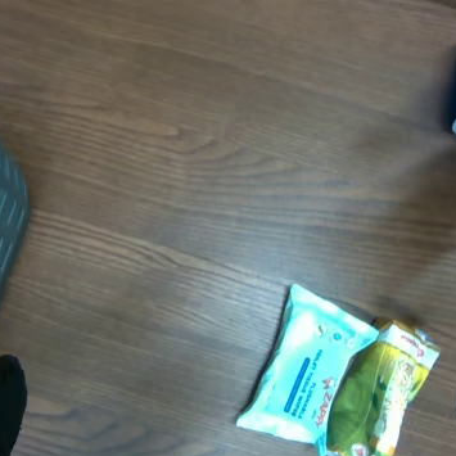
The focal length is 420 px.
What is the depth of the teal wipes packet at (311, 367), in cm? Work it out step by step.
Actual size: about 12.3 cm
Endpoints: (283, 437), (336, 306)
Size in pixels = sqrt((336 - 283)^2 + (437 - 306)^2) = 141 px
Depth = focal length * actual size / size in pixels = 420 * 12.3 / 141 = 36.6 cm
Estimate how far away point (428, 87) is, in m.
0.468
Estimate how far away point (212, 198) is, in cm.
41.8
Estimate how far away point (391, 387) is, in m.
0.351
